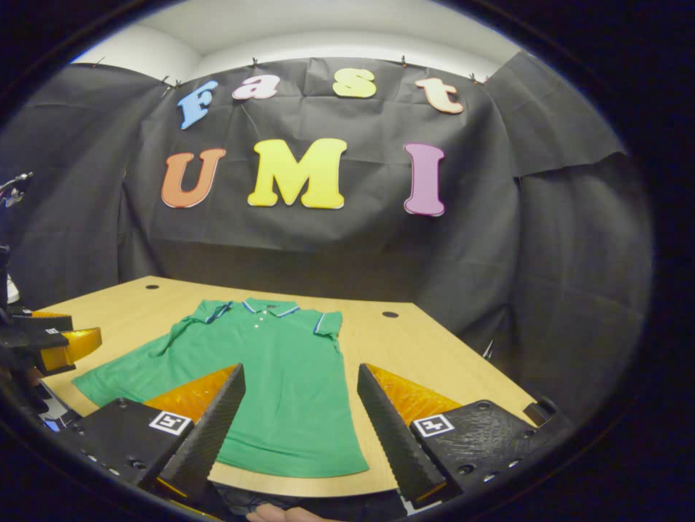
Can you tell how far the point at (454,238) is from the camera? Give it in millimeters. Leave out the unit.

812

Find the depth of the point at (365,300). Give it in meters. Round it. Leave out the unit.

0.87

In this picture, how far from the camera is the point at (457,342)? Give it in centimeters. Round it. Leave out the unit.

55

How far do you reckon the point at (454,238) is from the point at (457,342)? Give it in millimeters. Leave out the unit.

440

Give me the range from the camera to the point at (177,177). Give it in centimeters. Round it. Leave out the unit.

74

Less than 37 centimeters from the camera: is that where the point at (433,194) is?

No

